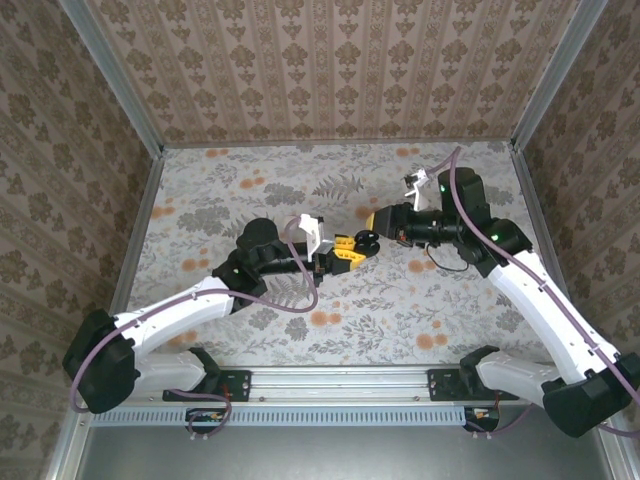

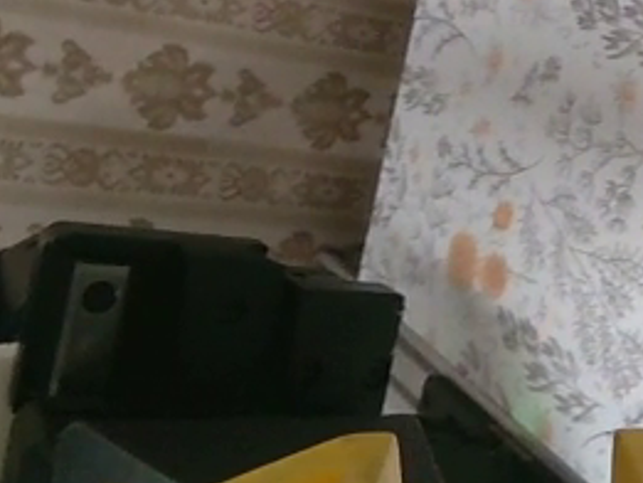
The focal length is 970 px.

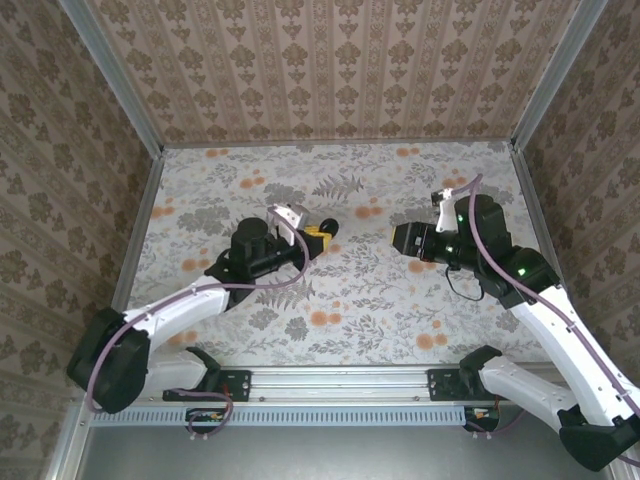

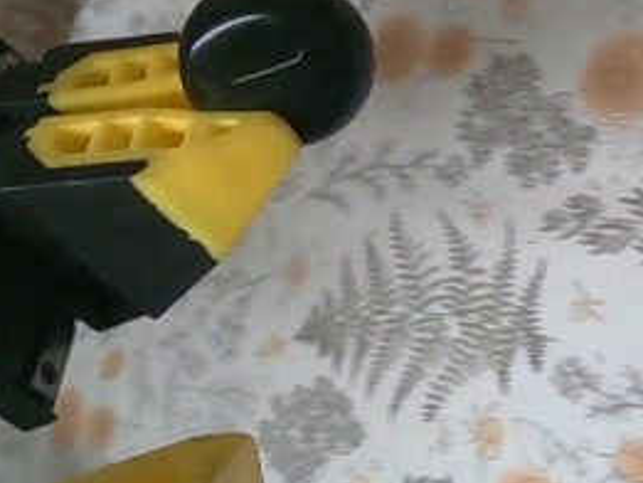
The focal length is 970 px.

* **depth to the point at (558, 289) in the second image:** 56 cm
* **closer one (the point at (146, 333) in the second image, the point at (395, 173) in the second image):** The point at (146, 333) in the second image
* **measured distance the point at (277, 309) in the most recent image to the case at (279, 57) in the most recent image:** 32 cm
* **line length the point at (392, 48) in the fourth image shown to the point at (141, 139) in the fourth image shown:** 30 cm
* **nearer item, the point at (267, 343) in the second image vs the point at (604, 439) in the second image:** The point at (267, 343) in the second image
